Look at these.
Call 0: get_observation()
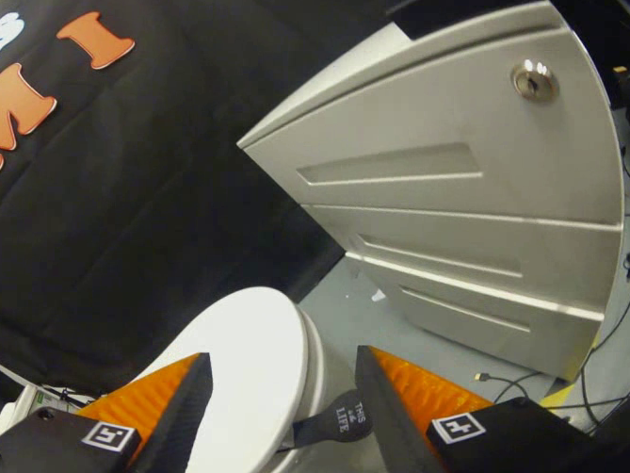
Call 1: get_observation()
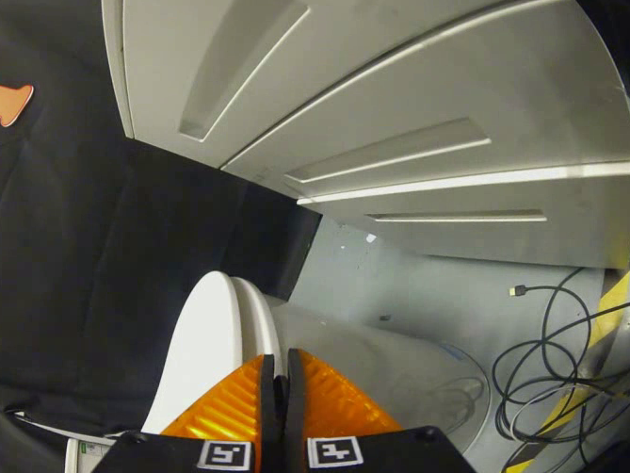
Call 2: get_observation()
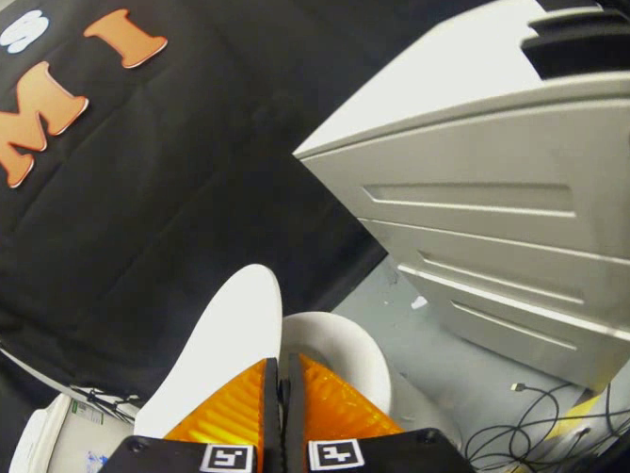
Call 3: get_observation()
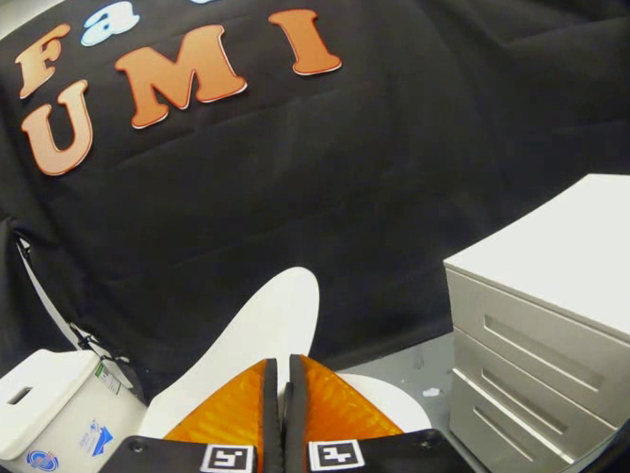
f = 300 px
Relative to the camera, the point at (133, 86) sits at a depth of 77.1 centimetres.
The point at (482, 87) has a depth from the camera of 91.1 centimetres.
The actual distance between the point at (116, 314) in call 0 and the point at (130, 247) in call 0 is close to 27.4 centimetres.
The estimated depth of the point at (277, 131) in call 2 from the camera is 99.9 centimetres.
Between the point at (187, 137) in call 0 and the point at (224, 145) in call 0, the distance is 12.3 centimetres.
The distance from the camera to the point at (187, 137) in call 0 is 80.7 centimetres.
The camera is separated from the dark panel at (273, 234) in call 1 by 106.1 centimetres.
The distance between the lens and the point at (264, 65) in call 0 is 85.6 centimetres.
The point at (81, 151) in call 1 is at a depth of 64.8 centimetres.
